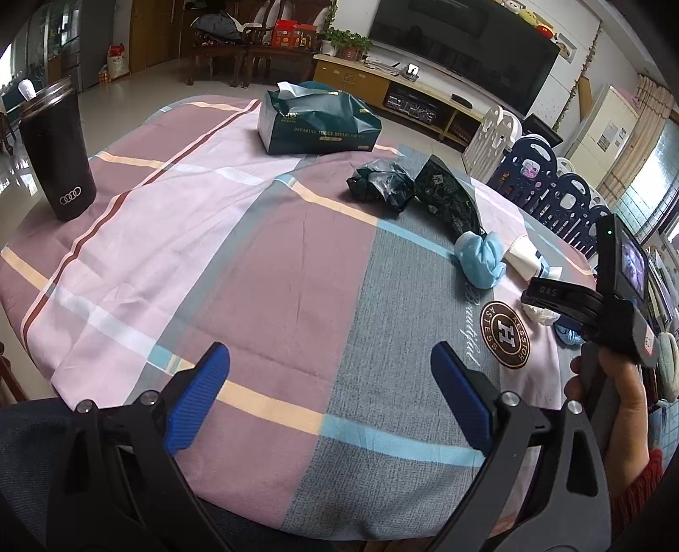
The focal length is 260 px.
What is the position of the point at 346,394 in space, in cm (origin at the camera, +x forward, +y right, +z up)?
(16.1, 1.2, -8.1)

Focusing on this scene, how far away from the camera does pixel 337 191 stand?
0.944 feet

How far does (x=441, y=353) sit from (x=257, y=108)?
480mm

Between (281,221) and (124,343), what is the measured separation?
0.565 feet

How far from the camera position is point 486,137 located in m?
1.420

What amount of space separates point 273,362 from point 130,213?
20.6 cm

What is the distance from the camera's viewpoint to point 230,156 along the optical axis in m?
0.288

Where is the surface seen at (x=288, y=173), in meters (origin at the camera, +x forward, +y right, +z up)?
(0.275, -0.044, 0.111)

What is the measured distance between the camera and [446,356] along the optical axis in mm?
97

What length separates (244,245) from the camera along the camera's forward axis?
0.699 ft

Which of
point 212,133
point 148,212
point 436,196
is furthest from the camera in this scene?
point 212,133

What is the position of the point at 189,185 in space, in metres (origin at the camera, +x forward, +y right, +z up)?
(0.243, -0.150, 0.094)

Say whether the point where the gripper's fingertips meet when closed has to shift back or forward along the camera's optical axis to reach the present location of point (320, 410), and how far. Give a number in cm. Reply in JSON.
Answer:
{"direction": "forward", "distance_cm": 2.0}

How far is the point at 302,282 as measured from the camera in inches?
8.13

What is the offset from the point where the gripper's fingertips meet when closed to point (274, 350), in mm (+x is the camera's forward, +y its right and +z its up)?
(38, -36, -18)

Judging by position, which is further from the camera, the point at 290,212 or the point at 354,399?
the point at 290,212

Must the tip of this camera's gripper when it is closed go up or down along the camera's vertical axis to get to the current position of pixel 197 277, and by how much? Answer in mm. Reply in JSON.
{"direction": "up", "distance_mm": 32}

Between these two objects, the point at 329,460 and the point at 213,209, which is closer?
the point at 329,460

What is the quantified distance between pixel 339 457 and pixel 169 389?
11.5 centimetres

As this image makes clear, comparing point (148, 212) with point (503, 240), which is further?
point (503, 240)

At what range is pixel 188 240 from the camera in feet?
0.659

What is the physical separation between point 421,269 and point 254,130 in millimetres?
306

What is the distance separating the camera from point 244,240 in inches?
8.51

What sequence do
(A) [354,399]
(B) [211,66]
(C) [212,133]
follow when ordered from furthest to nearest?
(B) [211,66]
(C) [212,133]
(A) [354,399]

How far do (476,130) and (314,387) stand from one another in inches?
94.79

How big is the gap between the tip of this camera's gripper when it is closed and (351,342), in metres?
0.059

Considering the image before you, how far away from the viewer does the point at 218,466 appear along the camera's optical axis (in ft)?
0.365
